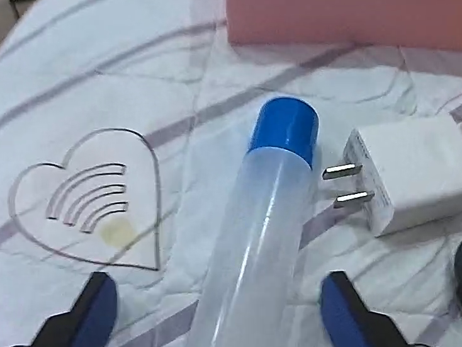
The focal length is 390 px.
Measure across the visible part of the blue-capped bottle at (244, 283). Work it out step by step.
Physical span ~ 2.7 cm
Endpoints: (207, 271), (289, 297)
Apparent span = sqrt((289 - 207)**2 + (297 - 271)**2) = 86 px
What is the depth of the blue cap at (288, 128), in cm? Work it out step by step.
Physical span ~ 2.3 cm
Endpoints: (257, 120), (316, 135)
Apparent span = sqrt((316 - 257)**2 + (135 - 120)**2) = 61 px
Depth = focal length * physical span / apparent span = 390 * 2.3 / 61 = 14.7 cm
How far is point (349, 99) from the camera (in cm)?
17.2
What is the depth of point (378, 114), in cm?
16.7
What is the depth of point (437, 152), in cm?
13.1
